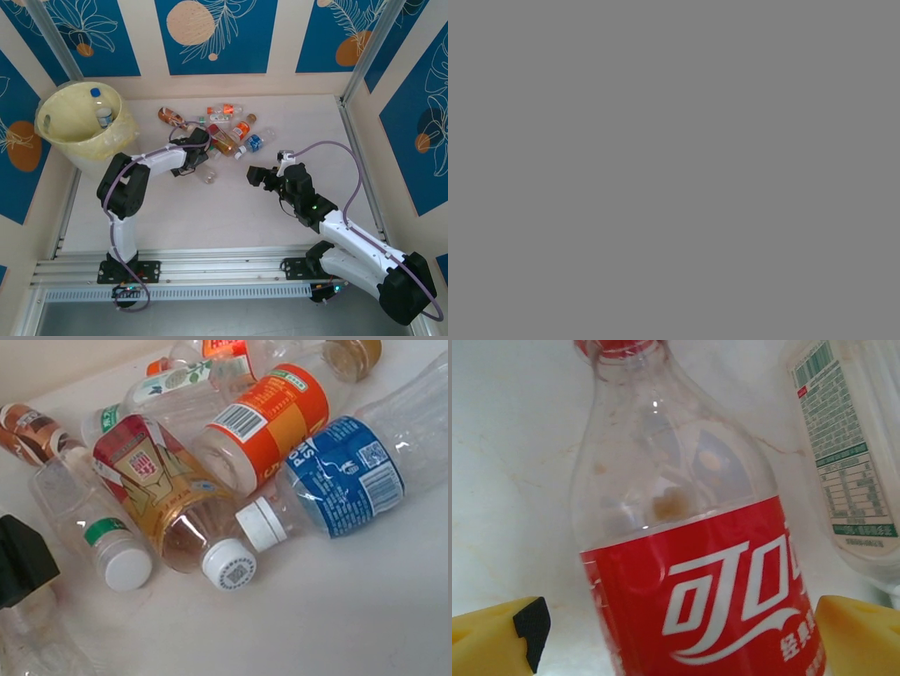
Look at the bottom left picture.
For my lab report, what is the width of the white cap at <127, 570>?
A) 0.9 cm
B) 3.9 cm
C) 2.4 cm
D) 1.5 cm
B
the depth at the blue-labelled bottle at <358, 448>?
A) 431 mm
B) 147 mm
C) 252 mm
C
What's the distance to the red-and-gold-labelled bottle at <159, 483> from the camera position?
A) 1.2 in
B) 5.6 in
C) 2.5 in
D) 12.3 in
D
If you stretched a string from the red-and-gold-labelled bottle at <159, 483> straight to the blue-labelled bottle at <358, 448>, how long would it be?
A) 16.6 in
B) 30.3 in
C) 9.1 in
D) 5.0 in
D
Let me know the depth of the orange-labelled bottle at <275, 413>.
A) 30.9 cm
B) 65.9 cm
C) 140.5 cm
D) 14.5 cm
A
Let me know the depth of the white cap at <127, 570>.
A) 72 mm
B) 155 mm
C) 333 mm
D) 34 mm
C
